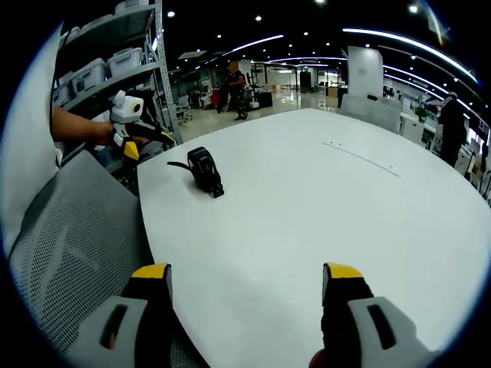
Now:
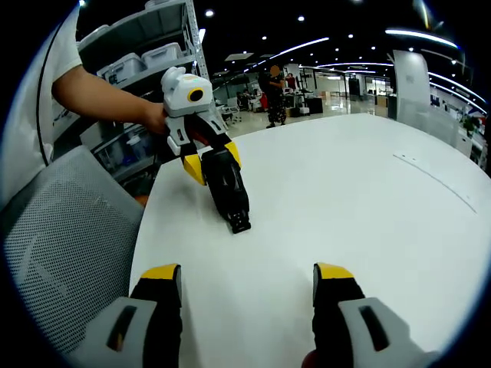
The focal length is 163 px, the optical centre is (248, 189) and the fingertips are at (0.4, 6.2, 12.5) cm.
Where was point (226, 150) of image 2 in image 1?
[204, 149]
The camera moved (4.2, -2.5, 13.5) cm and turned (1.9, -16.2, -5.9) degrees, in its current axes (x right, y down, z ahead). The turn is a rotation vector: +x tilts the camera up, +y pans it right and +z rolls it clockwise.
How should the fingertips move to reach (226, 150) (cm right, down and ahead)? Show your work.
Match in image 1: (204, 149)
Lens distortion: too large to triangulate
Depth: about 21.3 cm
Right of the camera: about -3.0 cm
Down from the camera: about -5.3 cm
From the fingertips = (right, down, depth) - fingertips = (-3.0, -5.3, 21.3) - (0.4, 6.2, 12.5) = (-3.4, -11.5, 8.8) cm
Is that point where the fingertips would close? no
